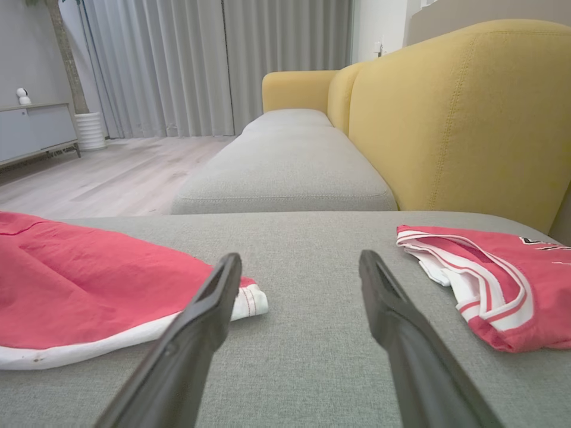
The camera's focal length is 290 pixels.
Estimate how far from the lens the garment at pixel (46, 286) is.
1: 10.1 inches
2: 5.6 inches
1
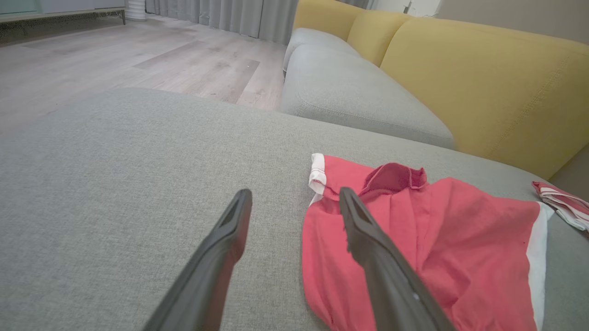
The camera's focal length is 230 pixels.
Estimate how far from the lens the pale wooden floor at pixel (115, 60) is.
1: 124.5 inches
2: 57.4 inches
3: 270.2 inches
2
